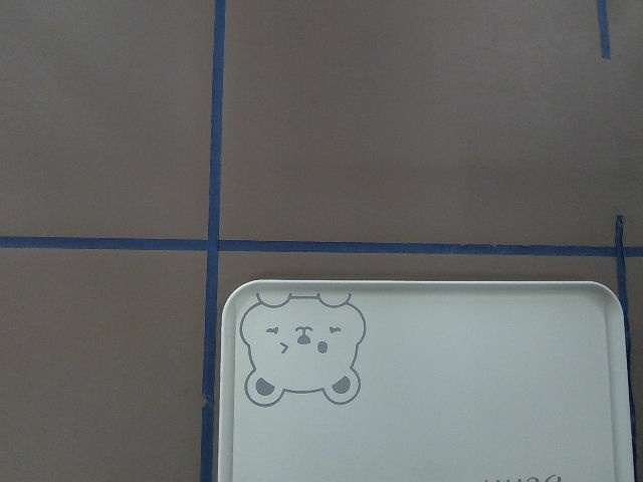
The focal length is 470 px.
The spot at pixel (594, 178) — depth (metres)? 0.474 m.
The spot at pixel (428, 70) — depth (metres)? 0.467 m.
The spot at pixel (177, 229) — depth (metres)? 0.421 m.
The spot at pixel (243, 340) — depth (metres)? 0.414 m.
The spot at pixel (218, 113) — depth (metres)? 0.437 m.
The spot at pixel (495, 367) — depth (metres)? 0.438 m.
